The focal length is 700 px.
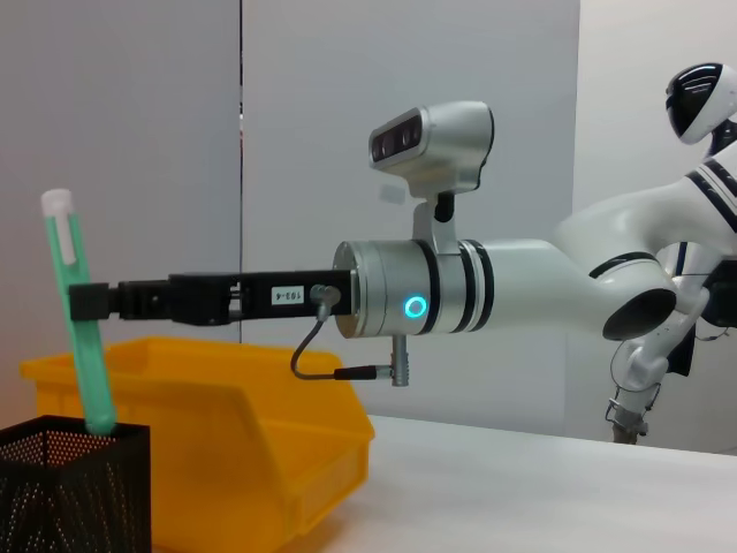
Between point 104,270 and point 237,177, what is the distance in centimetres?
26.6

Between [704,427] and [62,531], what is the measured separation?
8.124ft

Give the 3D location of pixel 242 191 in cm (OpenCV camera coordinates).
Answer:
(-14.9, -11.1, 88.4)

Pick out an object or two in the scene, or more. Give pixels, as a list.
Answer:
- slim green glue stick (78, 327)

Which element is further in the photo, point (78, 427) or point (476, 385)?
point (476, 385)

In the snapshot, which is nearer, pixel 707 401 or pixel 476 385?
pixel 476 385

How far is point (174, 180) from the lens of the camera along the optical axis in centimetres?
75.3

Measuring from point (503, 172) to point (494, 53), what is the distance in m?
0.133

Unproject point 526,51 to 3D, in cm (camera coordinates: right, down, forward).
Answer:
(18.5, -25.5, 78.7)

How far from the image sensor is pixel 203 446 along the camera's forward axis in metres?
0.449

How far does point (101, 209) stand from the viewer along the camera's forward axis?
649 mm

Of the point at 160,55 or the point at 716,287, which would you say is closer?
the point at 160,55

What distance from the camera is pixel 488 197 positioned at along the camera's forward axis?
0.806m

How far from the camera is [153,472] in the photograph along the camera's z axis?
1.533 feet

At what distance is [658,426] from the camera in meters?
2.437

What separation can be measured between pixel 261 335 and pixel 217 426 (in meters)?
0.450

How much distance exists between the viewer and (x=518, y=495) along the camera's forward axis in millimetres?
595

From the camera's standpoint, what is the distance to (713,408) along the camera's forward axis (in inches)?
93.91
